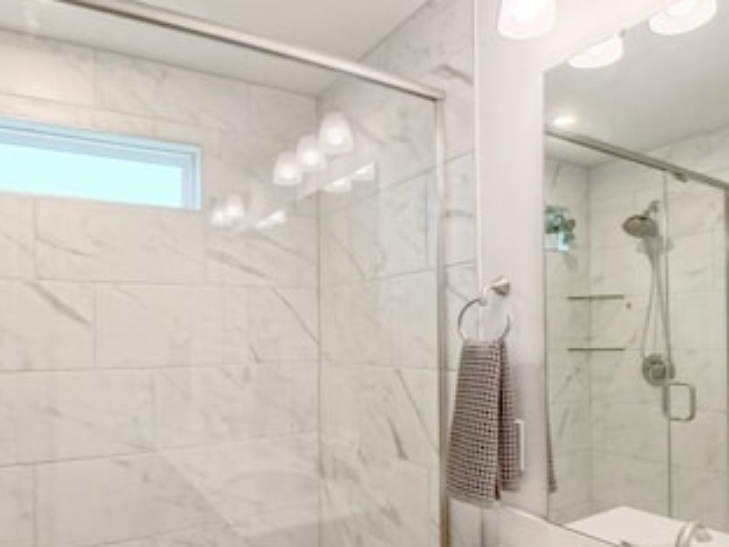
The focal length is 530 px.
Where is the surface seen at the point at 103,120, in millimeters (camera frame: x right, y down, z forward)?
(-870, -488, 1737)

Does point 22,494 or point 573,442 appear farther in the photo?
point 22,494

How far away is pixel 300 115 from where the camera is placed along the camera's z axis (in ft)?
6.52

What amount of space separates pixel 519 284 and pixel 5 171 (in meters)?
1.53

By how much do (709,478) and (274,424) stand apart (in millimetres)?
1305

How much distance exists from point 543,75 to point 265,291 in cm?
108

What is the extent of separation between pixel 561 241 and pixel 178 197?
121cm

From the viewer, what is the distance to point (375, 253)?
6.01 ft

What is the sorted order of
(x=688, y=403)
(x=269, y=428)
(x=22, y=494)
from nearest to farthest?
1. (x=688, y=403)
2. (x=22, y=494)
3. (x=269, y=428)

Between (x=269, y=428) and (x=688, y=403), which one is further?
(x=269, y=428)

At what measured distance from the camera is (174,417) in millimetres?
1731

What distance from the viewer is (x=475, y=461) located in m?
1.29

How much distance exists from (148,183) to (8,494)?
1085 millimetres

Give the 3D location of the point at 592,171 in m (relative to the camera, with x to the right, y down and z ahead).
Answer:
(0.50, -0.21, 1.28)

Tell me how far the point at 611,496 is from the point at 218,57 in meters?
1.68

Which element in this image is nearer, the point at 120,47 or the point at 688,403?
the point at 688,403

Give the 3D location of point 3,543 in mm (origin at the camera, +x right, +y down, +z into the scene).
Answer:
(-1121, 839, 1456)

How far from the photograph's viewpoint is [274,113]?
1.96 meters

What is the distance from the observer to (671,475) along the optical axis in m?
1.09

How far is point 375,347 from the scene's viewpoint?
5.94ft

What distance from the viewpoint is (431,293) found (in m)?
1.65

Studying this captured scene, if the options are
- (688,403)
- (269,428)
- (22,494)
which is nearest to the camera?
(688,403)

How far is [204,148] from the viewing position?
6.10 feet
